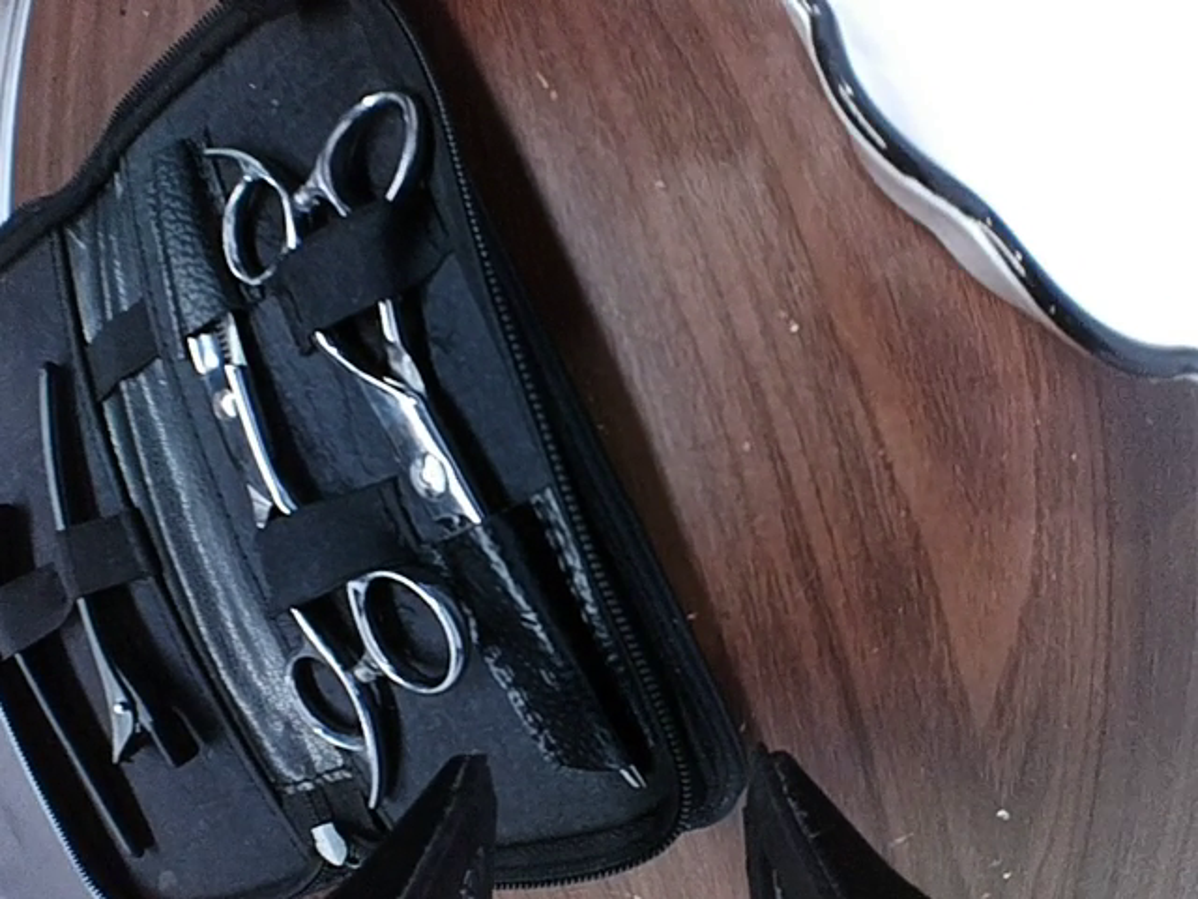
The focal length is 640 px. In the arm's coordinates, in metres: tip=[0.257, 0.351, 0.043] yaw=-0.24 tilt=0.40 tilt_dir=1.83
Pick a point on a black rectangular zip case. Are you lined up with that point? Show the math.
Black rectangular zip case: pixel (584, 701)
Spot straight below the gripper: (637, 734)
Error right in the image ≈ -0.009 m
Error up in the image ≈ 0.008 m
Image right, in the arm's axes = (cos(yaw), sin(yaw)) = (cos(-0.24), sin(-0.24)) = (0.971, -0.238)
Image up, in the arm's axes = (-sin(yaw), cos(yaw)) = (0.238, 0.971)
Move = error right · image right + error up · image up = -0.009 · (0.971, -0.238) + 0.008 · (0.238, 0.971) = (-0.007, 0.010) m
Target = tip + move = (0.257, 0.351) + (-0.007, 0.010) = (0.250, 0.361) m
Distance to move = √((-0.007)² + 0.010²) = 0.012 m
Lined up (within 0.02 m)? 0.012 < 0.02, so yes
